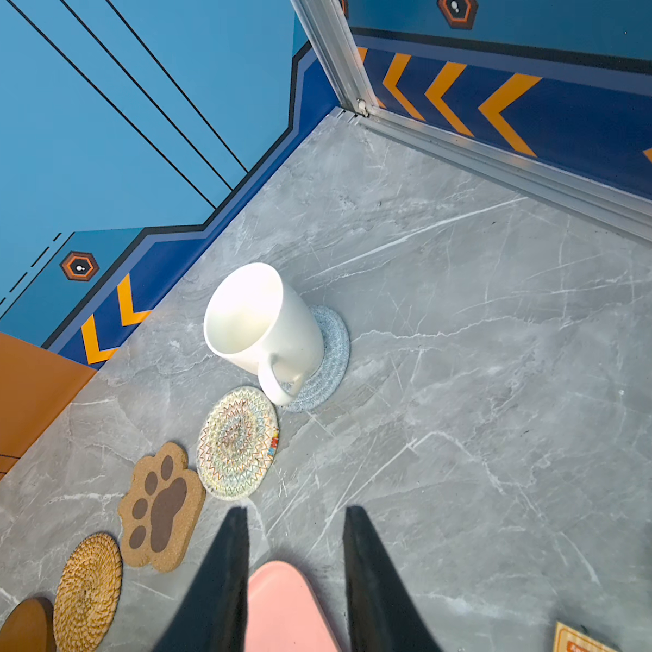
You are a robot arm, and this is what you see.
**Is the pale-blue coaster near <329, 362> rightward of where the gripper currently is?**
yes

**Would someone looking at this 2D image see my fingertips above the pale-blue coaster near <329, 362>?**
no

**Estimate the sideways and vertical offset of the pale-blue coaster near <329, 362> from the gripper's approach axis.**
3.1 cm right / 11.4 cm down

